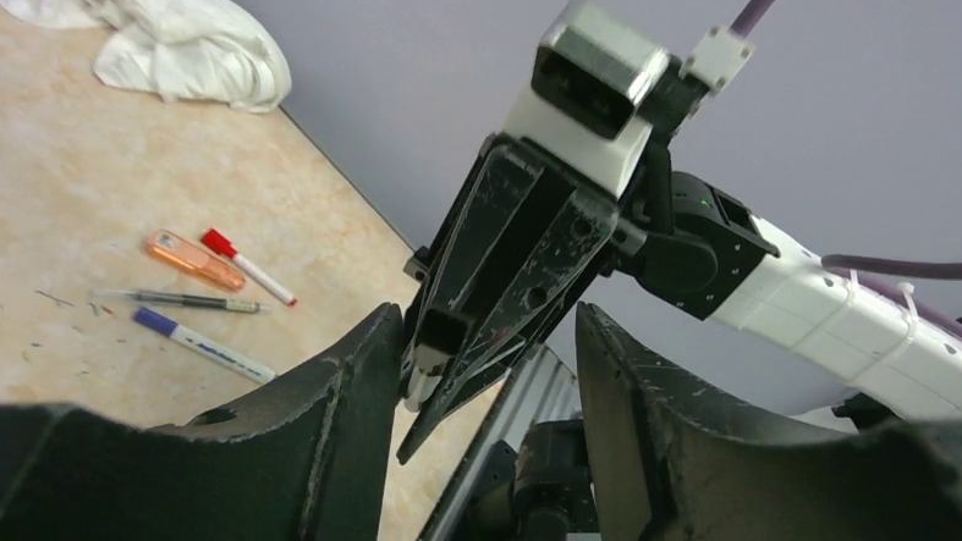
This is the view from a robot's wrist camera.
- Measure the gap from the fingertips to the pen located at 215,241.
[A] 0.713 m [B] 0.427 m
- B
